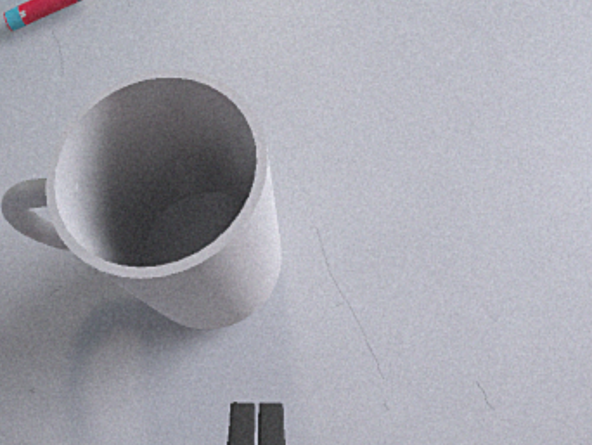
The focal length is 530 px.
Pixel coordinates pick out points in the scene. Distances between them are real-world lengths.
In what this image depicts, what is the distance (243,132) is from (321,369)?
0.362ft

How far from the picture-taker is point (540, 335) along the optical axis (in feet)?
0.737

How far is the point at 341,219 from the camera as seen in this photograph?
0.244m

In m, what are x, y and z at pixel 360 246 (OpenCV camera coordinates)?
(0.029, 0.011, 0.239)

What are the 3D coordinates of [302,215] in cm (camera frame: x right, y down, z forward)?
(0.3, -0.3, 24.4)

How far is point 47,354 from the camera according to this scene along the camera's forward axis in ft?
0.734

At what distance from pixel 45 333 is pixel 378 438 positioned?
0.161 m

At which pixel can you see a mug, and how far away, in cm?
(163, 196), 23.1 cm

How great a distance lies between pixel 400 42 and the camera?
0.911 feet

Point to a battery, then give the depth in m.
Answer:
[44,6], 0.281 m

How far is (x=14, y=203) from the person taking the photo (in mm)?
161

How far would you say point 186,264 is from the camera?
136mm

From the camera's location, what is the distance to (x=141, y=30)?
11.19 inches

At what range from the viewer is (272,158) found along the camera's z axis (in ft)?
0.835
